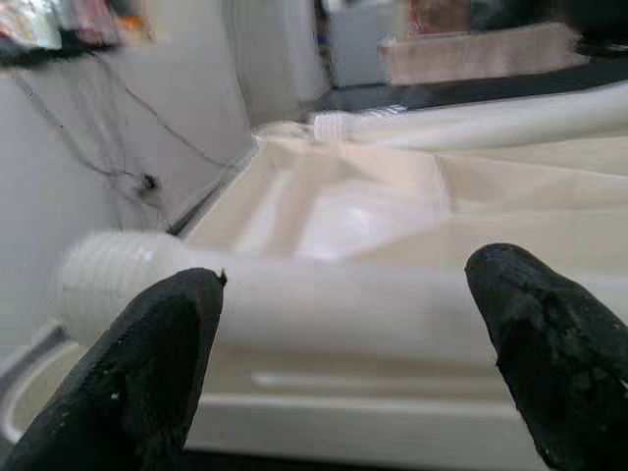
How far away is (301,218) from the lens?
26.7 centimetres

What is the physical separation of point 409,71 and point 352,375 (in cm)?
113.5

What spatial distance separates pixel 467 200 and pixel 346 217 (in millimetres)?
75

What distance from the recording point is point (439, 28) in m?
1.064

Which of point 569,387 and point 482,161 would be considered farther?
point 482,161

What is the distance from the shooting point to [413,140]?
0.921ft

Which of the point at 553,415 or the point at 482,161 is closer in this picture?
the point at 553,415

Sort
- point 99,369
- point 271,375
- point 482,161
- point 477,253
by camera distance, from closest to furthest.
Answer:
point 99,369 → point 477,253 → point 271,375 → point 482,161

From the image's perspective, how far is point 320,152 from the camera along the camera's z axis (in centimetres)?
30.4

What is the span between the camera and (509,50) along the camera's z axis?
3.334 feet

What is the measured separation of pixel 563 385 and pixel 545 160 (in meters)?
0.206

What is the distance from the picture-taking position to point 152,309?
7.3 centimetres

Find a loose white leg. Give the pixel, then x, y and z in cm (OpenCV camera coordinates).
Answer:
(323, 304), at (0.1, 2.5, 14.6)

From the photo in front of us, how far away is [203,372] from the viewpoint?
91 mm

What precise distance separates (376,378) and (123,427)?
0.295ft

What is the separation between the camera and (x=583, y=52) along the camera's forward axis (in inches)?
33.63

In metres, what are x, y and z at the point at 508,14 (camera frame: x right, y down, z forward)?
(0.472, -0.559, 0.984)

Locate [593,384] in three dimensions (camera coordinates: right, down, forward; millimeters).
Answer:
(41, 22, 60)
